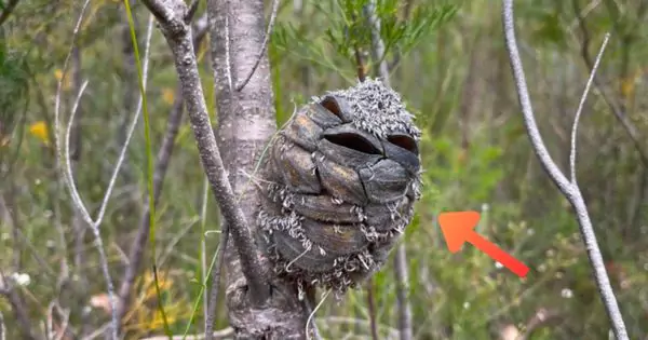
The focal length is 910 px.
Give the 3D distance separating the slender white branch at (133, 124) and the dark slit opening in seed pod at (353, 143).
Roughly 15.6cm.

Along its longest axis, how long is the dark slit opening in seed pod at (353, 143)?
Roughly 3.0cm.

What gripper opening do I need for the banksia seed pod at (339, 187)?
Roughly 7.8cm.

